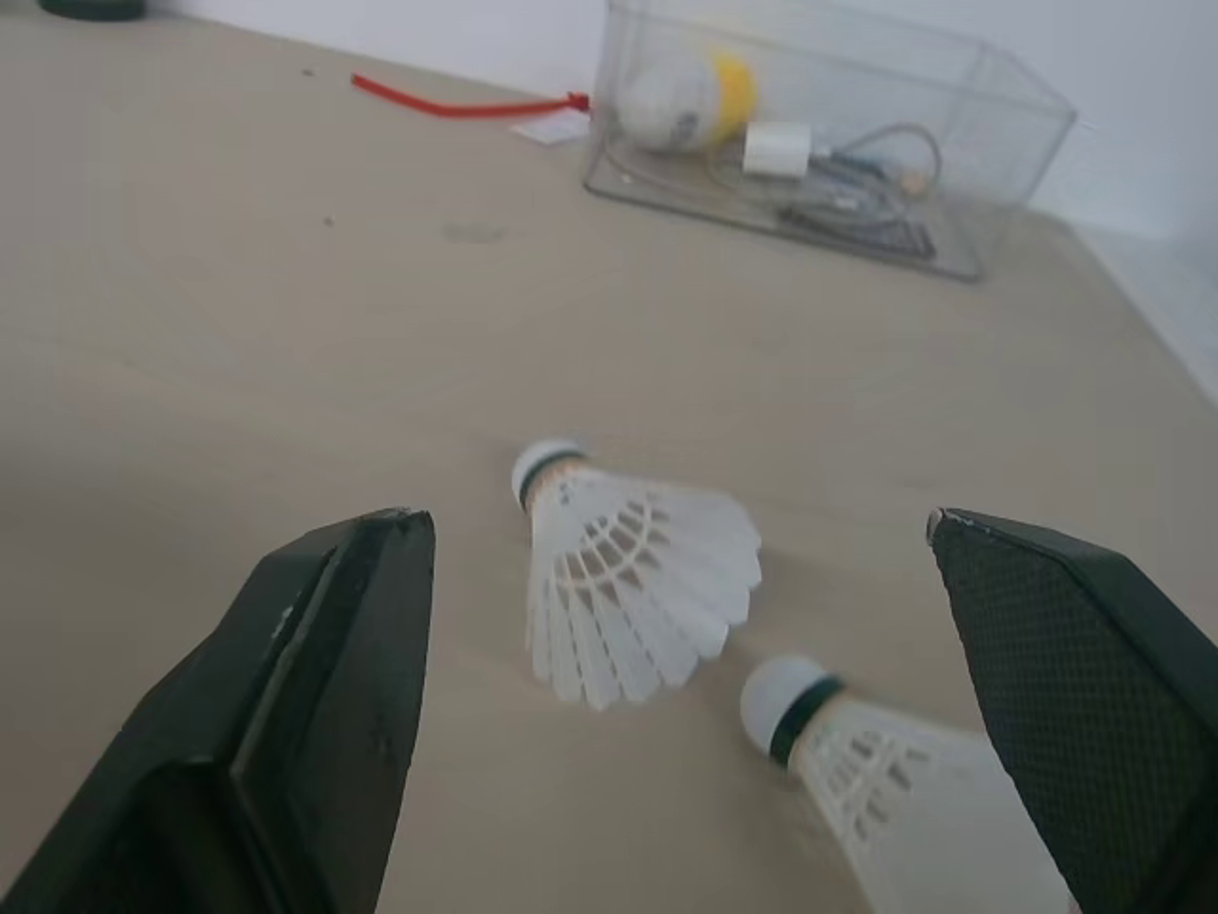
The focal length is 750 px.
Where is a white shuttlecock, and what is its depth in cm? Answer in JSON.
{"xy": [644, 572], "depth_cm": 21.1}
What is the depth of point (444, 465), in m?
0.25
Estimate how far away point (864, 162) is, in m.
0.50
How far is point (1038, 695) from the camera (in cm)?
7.8
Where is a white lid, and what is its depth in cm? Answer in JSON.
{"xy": [781, 680], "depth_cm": 18.9}
